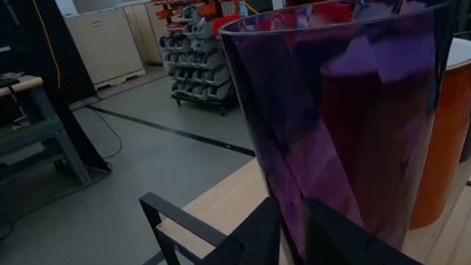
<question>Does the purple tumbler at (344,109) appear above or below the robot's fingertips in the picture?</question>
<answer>The purple tumbler at (344,109) appears above the robot's fingertips in the picture.</answer>
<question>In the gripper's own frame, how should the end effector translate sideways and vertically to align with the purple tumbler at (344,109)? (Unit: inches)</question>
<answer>The gripper should go 0.6in right and 1.4in up.</answer>
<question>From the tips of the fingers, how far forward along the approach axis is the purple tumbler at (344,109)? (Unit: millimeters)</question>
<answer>6mm or so.</answer>
